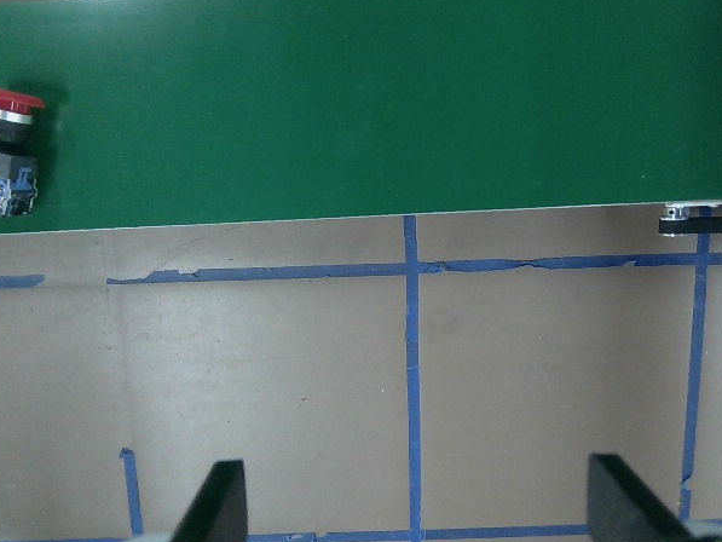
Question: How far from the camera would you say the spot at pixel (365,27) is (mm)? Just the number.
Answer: 363

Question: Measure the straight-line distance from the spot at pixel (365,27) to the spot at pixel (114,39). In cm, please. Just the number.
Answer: 16.4

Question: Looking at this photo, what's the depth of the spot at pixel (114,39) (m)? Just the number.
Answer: 0.368

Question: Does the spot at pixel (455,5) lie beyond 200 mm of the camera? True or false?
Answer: True.

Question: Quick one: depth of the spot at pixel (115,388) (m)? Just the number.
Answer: 0.478

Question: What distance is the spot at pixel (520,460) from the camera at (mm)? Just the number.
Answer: 483

